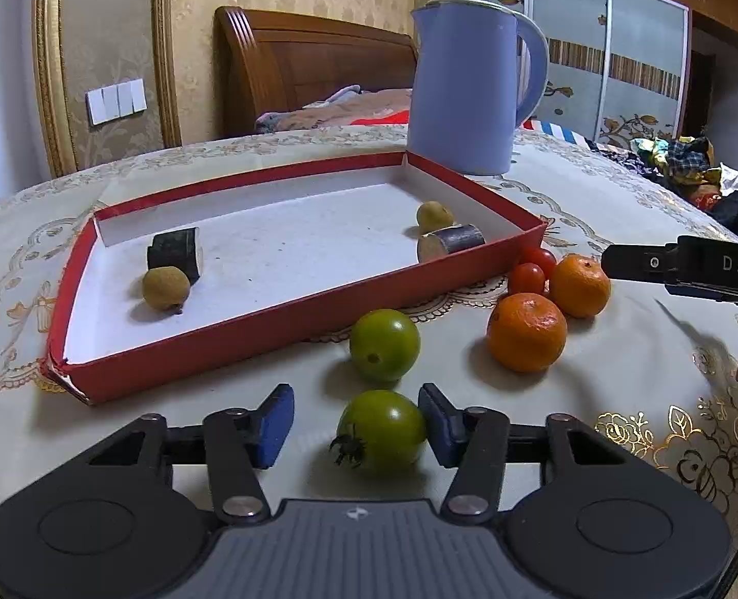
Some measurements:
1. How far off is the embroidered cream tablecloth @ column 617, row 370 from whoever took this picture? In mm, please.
About 190 millimeters.
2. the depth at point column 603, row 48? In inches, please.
About 94.1 inches.
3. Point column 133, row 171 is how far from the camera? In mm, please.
About 462 millimeters.
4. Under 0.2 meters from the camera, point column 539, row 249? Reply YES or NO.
NO.
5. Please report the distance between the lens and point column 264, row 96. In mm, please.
About 1114 millimeters.
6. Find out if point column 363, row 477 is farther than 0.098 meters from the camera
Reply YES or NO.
YES.
